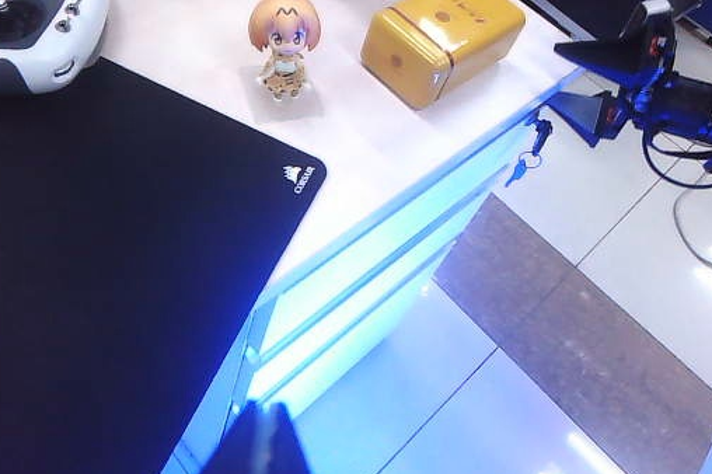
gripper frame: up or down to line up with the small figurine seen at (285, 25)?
Down.
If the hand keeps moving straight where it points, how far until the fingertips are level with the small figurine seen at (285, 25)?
~398 mm.
